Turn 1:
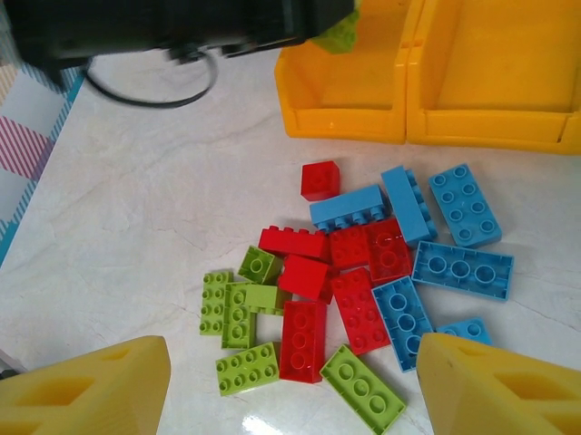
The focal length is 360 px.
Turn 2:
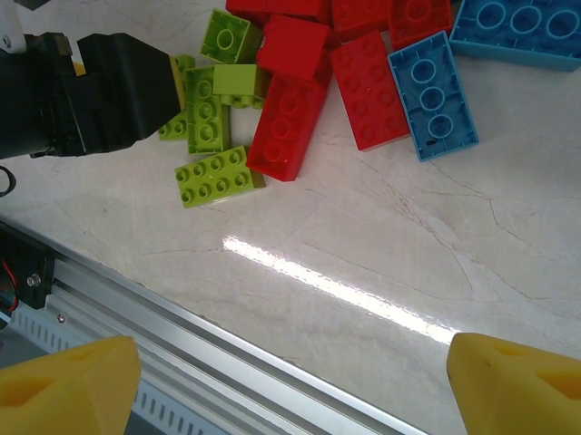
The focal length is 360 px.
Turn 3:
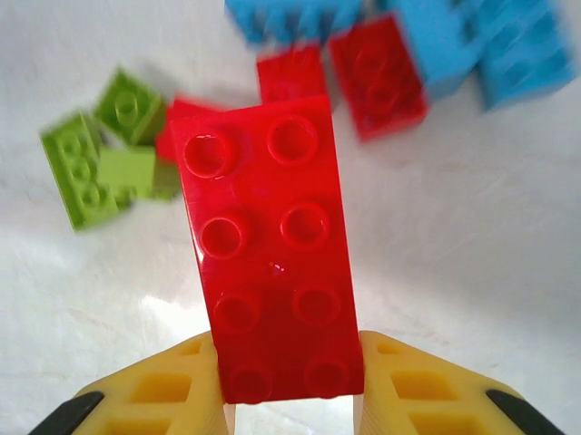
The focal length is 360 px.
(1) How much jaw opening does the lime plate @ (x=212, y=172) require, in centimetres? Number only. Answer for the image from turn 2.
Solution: 3.1
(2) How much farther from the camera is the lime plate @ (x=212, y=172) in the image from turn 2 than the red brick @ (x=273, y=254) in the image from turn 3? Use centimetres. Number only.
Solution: 18.8
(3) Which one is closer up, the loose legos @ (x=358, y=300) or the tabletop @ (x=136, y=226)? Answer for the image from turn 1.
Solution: loose legos
